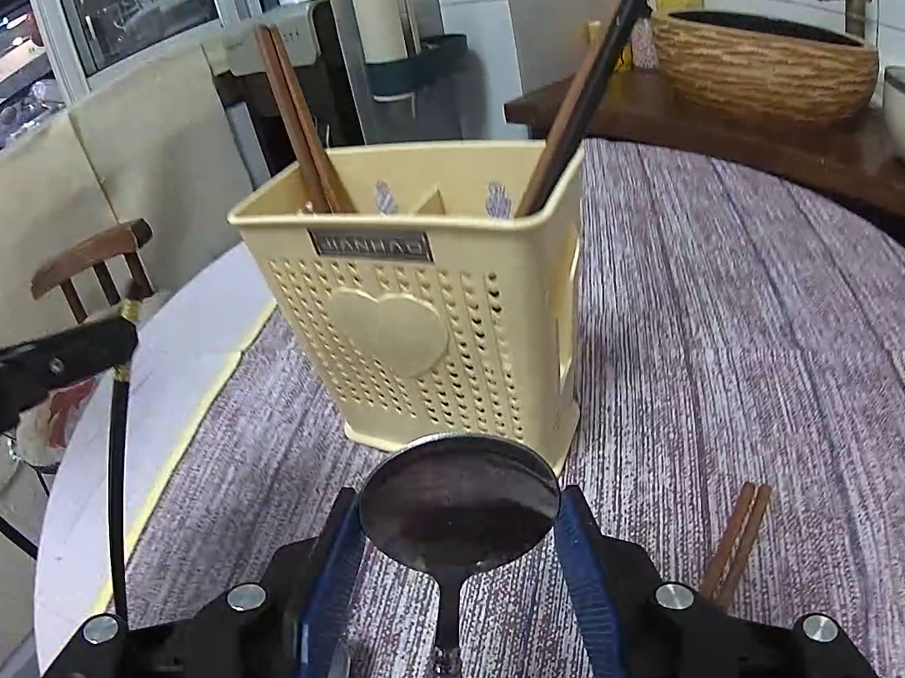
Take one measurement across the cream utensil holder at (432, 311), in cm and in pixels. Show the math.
Real size ≈ 13.8 cm
Edges: (277, 303), (575, 307)
Size in pixels = √((575 − 277)² + (307 − 303)²) = 298 px
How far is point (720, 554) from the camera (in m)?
0.209
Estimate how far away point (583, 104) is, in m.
0.176
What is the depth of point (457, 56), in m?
0.758
